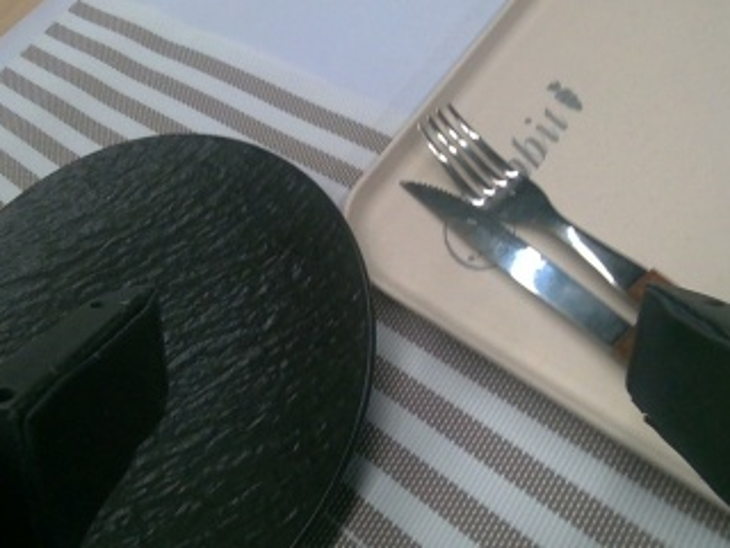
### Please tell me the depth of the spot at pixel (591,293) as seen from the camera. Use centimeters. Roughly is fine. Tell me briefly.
Somewhere near 19cm.

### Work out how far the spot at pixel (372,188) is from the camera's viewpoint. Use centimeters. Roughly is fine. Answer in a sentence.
The spot at pixel (372,188) sits about 22cm away.

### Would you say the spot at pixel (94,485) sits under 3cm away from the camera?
nope

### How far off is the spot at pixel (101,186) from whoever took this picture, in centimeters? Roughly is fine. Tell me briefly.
About 23cm.

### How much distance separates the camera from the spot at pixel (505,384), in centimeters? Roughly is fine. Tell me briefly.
Roughly 18cm from the viewpoint.

